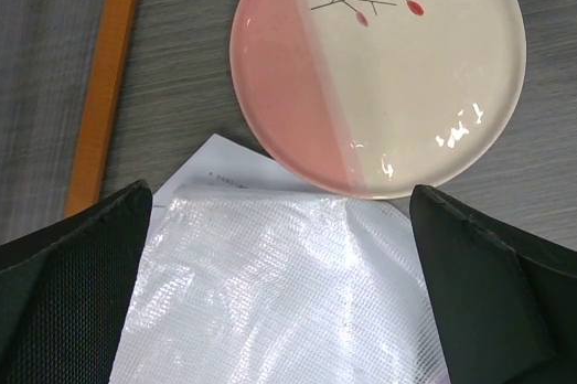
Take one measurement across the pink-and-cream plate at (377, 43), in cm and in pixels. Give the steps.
Real size ≈ 21.3 cm
Edges: (231, 65), (525, 43)
Apparent size = √((525 − 231)² + (65 − 43)²) = 295 px
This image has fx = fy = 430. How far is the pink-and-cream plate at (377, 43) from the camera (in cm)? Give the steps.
Distance from the camera = focal length × real size / apparent size = 430 × 21.3 / 295 = 31.0 cm
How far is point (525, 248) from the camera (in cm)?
8.9
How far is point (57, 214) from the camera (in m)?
0.345
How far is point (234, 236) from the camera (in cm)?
32.0
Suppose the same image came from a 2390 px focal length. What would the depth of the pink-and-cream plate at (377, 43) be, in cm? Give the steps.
Distance from the camera = focal length × real size / apparent size = 2390 × 21.3 / 295 = 172.6 cm
